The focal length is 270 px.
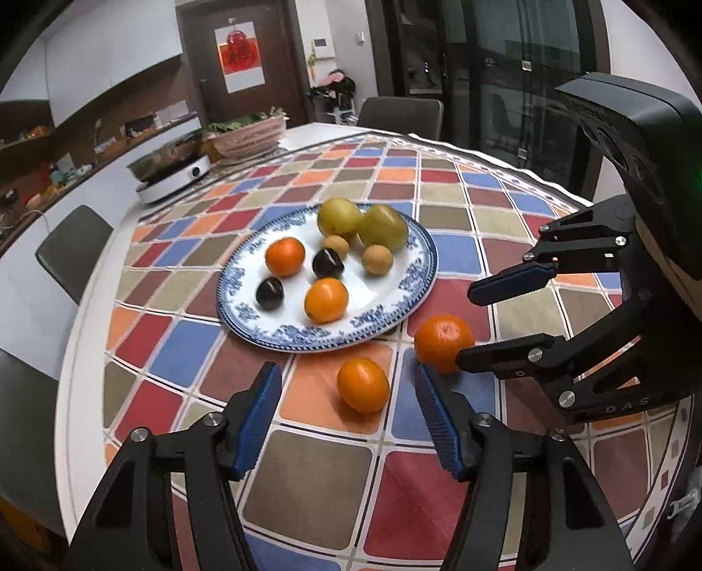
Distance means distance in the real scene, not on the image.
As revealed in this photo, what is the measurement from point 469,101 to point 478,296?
1.56 metres

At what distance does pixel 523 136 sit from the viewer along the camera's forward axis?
0.97 m

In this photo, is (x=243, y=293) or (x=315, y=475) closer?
(x=315, y=475)

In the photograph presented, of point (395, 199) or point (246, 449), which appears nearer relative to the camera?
point (246, 449)

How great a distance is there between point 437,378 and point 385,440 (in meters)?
0.07

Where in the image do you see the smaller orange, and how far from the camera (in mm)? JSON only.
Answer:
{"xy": [363, 385], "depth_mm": 147}

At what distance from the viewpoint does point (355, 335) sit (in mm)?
187

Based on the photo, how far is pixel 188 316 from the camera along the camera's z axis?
0.797 ft

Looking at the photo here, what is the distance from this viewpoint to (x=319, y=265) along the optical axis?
0.763ft

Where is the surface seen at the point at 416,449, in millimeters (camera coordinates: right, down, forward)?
(40, 89, 138)

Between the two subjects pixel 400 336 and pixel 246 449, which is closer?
pixel 246 449

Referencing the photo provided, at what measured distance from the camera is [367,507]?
11.7 cm

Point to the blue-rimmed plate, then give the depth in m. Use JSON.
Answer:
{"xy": [417, 281], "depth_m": 0.218}

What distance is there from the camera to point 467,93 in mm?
1109

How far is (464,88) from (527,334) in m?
1.64

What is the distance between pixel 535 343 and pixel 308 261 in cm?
22.0

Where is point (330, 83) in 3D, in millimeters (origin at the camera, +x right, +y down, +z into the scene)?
(-139, -1678, 1618)

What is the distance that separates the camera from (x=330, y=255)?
0.764 feet

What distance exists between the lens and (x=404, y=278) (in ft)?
0.74
